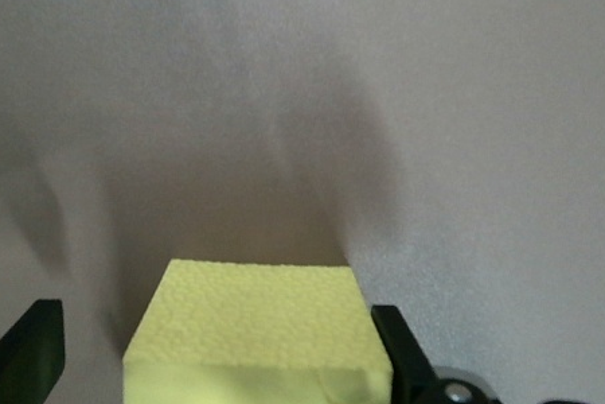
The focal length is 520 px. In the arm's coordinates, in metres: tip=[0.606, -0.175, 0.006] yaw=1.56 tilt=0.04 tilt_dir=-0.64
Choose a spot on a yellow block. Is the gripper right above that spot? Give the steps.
Yellow block: at (262, 357)
Going straight down, the gripper lands at: (217, 331)
Gap right in the image: about 0.014 m
Gap up in the image: about 0.017 m (measured parallel to the ground, though from here the point appears below the landing spot)
Image right, in the arm's axes = (cos(yaw), sin(yaw)) = (cos(1.56), sin(1.56)) = (0.011, 1.000)
Image up, in the arm's axes = (-sin(yaw), cos(yaw)) = (-1.000, 0.011)
Move = gap right * image right + gap up * image up = 0.014 * (0.011, 1.000) + 0.017 * (-1.000, 0.011) = (-0.017, 0.014) m
New position = tip + move = (0.606, -0.175) + (-0.017, 0.014) = (0.589, -0.161) m
Distance to move = sqrt((-0.017)^2 + 0.014^2) = 0.022 m
Lined up (within 0.02 m)? 0.022 >= 0.02, so no
